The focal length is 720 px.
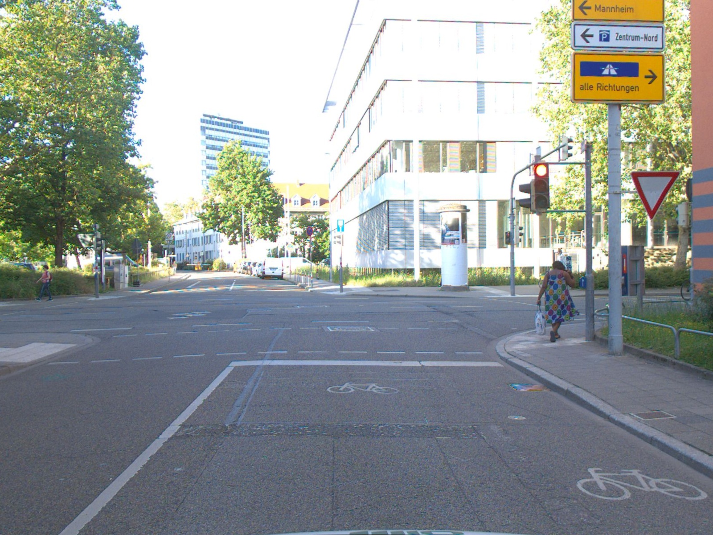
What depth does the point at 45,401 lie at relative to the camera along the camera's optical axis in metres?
8.89

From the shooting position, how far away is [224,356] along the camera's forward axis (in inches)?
480

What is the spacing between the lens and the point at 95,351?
13985mm

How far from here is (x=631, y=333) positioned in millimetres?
12244

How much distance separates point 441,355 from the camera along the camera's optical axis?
40.1 ft

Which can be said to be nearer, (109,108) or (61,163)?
(109,108)

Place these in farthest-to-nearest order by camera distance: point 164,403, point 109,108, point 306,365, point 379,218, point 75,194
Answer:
1. point 379,218
2. point 75,194
3. point 109,108
4. point 306,365
5. point 164,403

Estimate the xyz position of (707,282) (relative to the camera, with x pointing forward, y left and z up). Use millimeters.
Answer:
(11605, -5716, -239)

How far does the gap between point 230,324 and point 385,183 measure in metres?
29.8

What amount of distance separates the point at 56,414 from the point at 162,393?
52.7 inches

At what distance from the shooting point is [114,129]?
109 feet

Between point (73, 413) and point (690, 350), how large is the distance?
26.4 feet

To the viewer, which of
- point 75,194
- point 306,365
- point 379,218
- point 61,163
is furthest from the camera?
point 379,218

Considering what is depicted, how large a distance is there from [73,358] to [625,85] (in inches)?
407

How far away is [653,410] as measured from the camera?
749cm

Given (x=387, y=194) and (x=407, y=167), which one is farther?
(x=407, y=167)

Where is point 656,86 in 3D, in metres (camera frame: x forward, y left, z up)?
(11.12, -4.68, 2.69)

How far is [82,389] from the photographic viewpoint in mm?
9610

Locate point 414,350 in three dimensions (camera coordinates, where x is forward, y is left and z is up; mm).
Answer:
(12991, -1052, -1426)

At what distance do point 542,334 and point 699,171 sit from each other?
6304mm

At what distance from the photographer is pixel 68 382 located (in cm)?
1031

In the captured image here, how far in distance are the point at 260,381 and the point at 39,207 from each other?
40439mm

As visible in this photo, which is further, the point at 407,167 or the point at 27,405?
the point at 407,167
